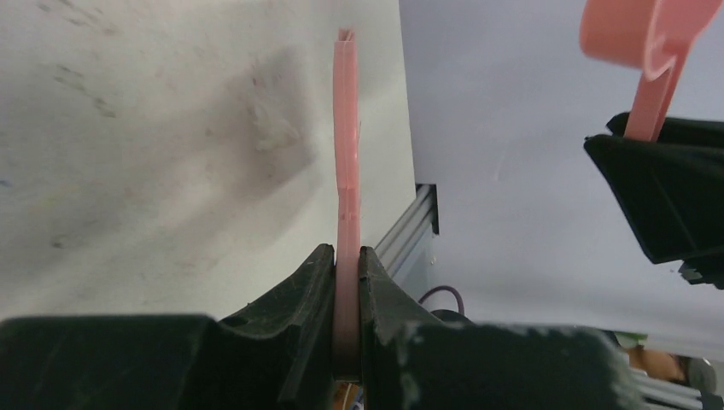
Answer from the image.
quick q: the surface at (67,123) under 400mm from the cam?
yes

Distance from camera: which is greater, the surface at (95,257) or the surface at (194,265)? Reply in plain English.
Of the surface at (95,257) and the surface at (194,265), the one sitting further away is the surface at (194,265).

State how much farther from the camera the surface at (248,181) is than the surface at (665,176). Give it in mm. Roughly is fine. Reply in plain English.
The distance from the camera to the surface at (248,181) minus the distance to the surface at (665,176) comes out to 61mm.

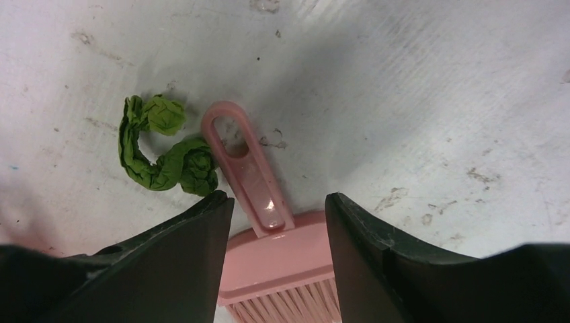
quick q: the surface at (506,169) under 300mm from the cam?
yes

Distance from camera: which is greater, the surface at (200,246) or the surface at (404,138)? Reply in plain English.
Of the surface at (200,246) and the surface at (404,138), the one sitting further away is the surface at (404,138).

